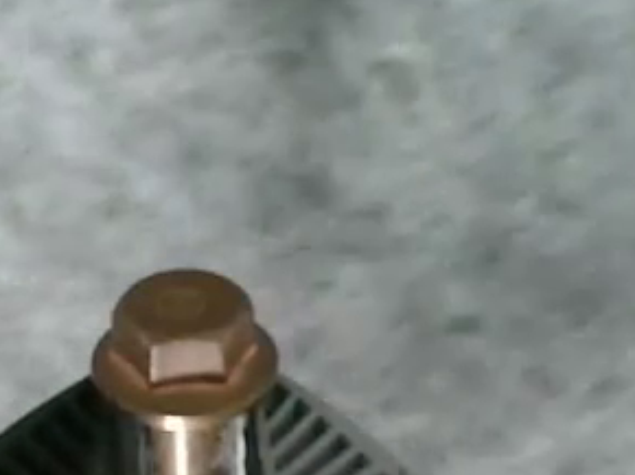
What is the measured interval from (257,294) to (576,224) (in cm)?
5.4

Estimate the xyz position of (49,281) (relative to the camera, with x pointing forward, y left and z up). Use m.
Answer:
(0.173, 0.048, -0.008)

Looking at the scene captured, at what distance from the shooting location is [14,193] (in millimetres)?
165

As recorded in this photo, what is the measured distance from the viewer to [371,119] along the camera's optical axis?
15.8 centimetres

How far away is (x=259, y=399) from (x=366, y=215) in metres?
0.059

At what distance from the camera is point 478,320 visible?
0.175 metres

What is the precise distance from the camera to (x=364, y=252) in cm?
16.9

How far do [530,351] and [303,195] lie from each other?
0.049 m

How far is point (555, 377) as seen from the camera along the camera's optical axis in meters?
0.180

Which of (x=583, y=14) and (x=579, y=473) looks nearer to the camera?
(x=583, y=14)

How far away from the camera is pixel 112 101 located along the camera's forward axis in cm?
15.6

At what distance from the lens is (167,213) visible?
0.545 feet

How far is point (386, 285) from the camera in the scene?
17.2cm

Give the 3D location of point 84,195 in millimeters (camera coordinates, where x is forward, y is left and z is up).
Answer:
(165, 39, 7)

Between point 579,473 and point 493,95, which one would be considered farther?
point 579,473

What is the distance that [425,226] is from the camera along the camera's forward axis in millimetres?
167

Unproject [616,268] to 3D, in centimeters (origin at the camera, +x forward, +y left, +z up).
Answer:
(17.0, -4.8, -0.5)

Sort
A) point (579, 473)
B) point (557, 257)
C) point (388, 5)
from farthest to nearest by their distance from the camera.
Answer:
point (579, 473) > point (557, 257) > point (388, 5)

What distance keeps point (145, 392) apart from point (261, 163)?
0.200 ft

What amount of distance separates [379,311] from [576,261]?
0.033 m

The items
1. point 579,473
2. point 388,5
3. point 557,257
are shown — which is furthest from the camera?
point 579,473

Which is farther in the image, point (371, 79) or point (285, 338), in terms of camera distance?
point (285, 338)

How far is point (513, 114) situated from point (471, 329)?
0.130ft
